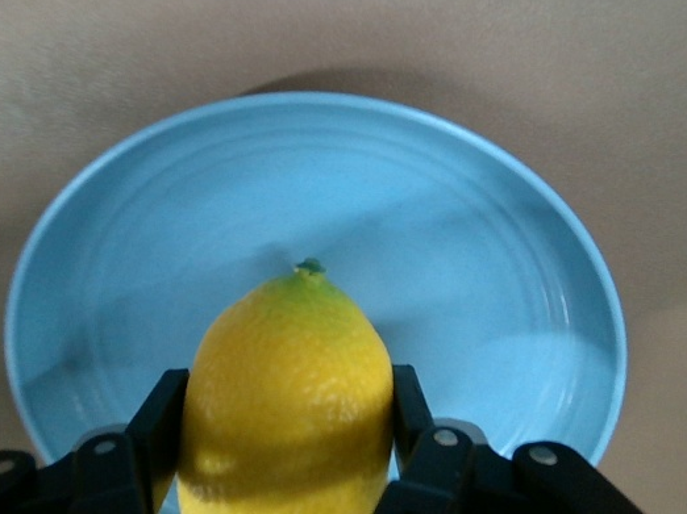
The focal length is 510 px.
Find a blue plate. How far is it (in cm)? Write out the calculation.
Position in the image: (482, 283)
Opposite edges: (15, 276), (610, 277)
Span in the image = √((610 - 15)² + (277 - 276)²) = 595 px
True span ≈ 18.5 cm
Distance from the camera = focal length × true span / span in the image = 510 × 18.5 / 595 = 15.9 cm
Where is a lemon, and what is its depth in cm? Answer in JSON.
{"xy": [288, 409], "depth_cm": 12.1}
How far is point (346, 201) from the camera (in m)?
0.17
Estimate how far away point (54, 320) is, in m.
0.17
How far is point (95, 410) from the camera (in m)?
0.19
